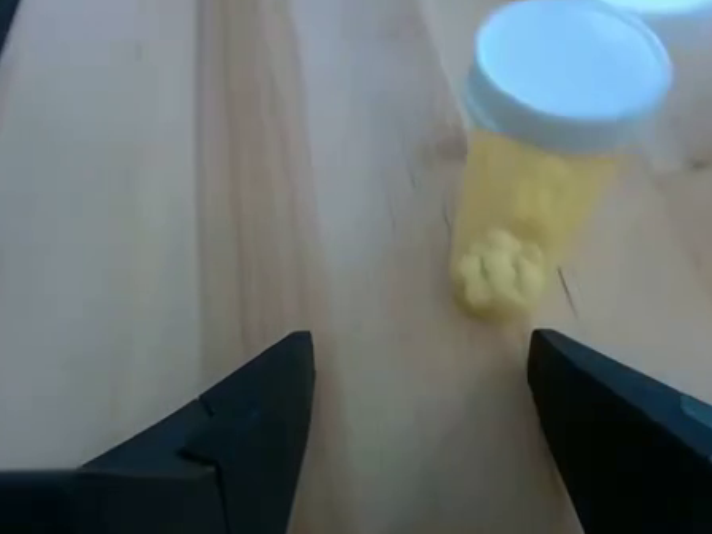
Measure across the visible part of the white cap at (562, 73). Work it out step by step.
True span ≈ 3.1 cm
Endpoints: (476, 55), (664, 94)
Span in the image = √((664 - 476)² + (94 - 55)²) = 192 px
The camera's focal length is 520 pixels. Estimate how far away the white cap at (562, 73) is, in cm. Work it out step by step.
Distance = focal length · true span / span in the image = 520 · 3.1 / 192 = 8.4 cm
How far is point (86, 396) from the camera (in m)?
0.104
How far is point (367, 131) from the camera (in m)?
0.134
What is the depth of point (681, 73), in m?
0.147
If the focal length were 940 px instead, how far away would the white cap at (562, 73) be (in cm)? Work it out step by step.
Distance = focal length · true span / span in the image = 940 · 3.1 / 192 = 15.2 cm
